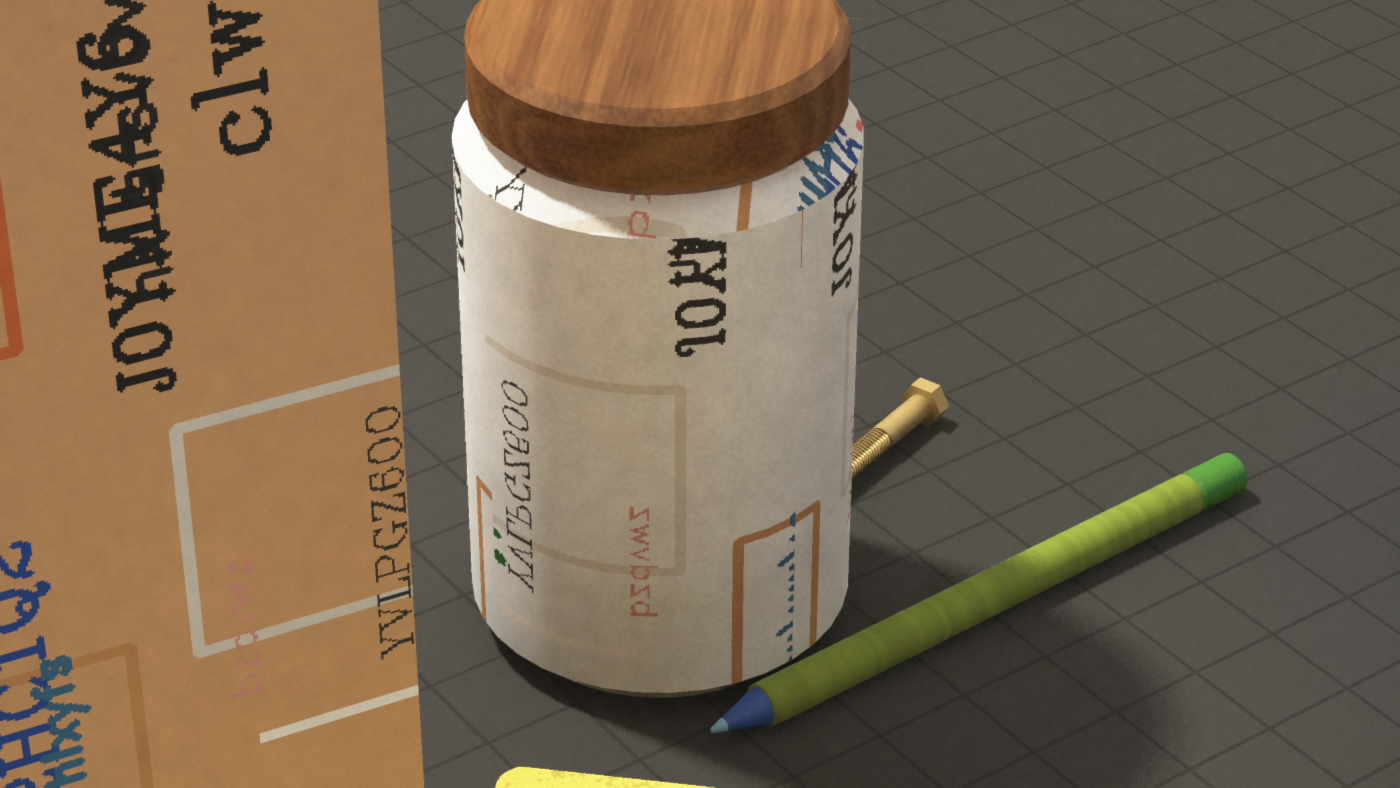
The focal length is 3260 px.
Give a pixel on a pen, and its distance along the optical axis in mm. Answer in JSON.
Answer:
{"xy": [983, 595], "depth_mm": 562}

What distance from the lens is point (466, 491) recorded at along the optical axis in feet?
1.963

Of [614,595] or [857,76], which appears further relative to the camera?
[857,76]

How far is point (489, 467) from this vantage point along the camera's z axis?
534 millimetres

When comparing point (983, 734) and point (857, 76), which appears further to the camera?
point (857, 76)

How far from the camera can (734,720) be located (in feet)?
1.762

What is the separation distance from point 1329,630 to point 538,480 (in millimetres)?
144

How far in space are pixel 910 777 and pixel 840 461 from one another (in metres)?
0.053

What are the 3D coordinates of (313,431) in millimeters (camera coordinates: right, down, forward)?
(-46, 4, 384)

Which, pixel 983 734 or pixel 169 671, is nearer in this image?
pixel 169 671

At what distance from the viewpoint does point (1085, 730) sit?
543 millimetres

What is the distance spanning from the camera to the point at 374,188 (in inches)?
14.59

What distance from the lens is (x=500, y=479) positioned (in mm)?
532

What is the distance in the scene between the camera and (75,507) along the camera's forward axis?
0.374 m

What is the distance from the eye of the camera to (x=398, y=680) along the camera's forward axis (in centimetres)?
41.1

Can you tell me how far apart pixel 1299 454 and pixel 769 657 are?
0.406 ft

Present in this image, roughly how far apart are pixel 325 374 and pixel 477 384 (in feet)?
0.485

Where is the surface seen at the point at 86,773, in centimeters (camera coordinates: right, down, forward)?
(-7.4, 4.6, 39.5)
